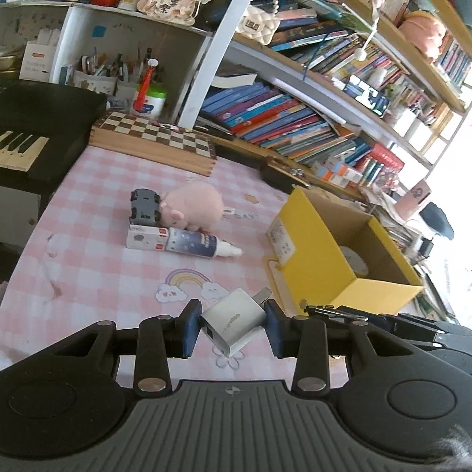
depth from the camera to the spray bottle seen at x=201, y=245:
15.2 inches.
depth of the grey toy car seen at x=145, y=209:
14.6 inches.
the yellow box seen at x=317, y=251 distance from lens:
15.5 inches.
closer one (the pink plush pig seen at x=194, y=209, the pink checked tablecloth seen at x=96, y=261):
The pink checked tablecloth.
